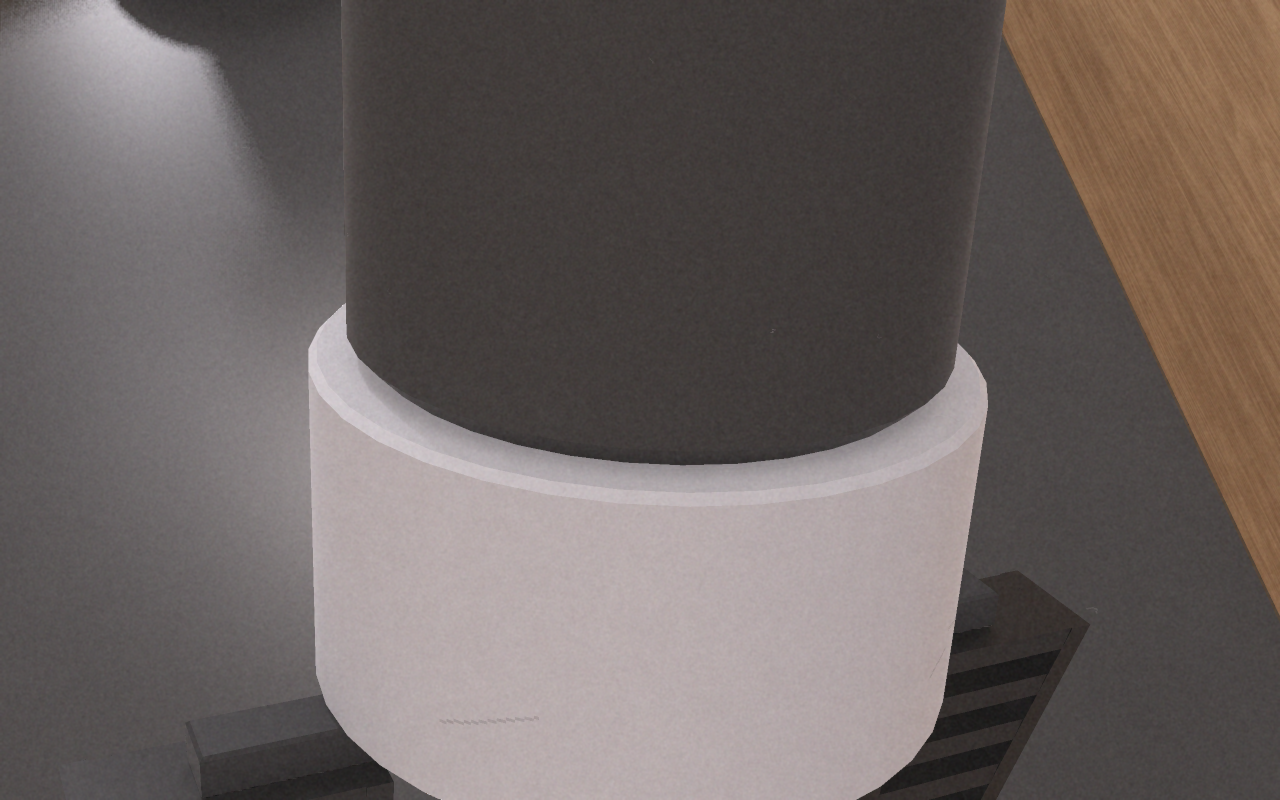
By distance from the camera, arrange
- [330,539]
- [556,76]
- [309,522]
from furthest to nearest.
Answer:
[309,522], [330,539], [556,76]

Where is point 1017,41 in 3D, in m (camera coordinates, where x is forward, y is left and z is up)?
(1.149, -0.269, 0.256)

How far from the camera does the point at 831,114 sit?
155mm

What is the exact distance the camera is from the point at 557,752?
6.92 inches

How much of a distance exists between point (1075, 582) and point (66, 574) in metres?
0.278

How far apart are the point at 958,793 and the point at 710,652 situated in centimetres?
10.1

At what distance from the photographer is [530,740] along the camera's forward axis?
0.176 meters

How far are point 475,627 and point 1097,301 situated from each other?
0.369 m

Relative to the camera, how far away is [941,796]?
10.01 inches

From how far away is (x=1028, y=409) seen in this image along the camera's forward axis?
477 mm

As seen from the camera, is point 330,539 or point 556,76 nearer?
point 556,76

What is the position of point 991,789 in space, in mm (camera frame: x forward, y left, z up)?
(252, -55, -61)

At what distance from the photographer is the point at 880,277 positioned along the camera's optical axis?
166mm

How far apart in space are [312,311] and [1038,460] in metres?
0.223

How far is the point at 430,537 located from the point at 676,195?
1.83 inches

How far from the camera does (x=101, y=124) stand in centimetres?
54.3

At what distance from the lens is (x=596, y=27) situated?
0.150m

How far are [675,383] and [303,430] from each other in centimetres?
32.5

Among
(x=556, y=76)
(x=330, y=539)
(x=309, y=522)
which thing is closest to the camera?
(x=556, y=76)

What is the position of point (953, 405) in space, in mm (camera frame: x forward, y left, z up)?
(189, -37, -1)

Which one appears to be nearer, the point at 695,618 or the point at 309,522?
the point at 695,618

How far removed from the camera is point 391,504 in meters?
0.175
